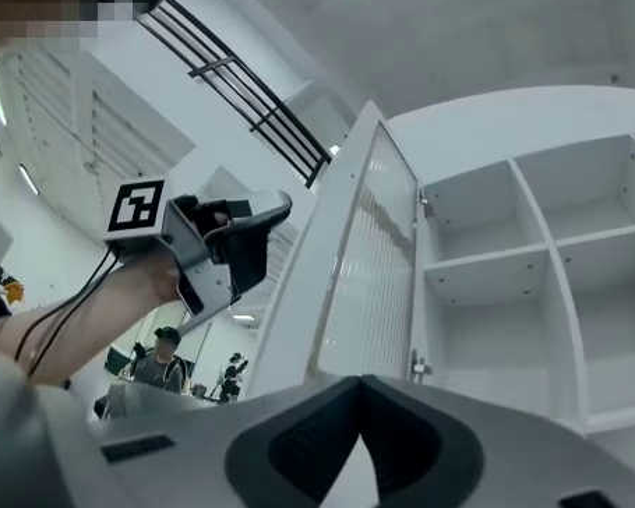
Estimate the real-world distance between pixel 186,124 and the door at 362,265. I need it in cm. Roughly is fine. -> About 166 centimeters
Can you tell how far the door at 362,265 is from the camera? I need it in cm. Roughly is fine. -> About 28 centimeters
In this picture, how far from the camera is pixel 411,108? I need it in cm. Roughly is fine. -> About 369 centimeters
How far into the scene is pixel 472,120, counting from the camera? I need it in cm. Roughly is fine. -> About 102 centimeters
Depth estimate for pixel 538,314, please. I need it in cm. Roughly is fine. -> About 35 centimeters
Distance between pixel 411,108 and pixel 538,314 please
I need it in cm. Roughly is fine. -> About 484 centimeters
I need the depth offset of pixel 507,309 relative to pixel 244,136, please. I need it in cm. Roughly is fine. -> About -113 centimeters
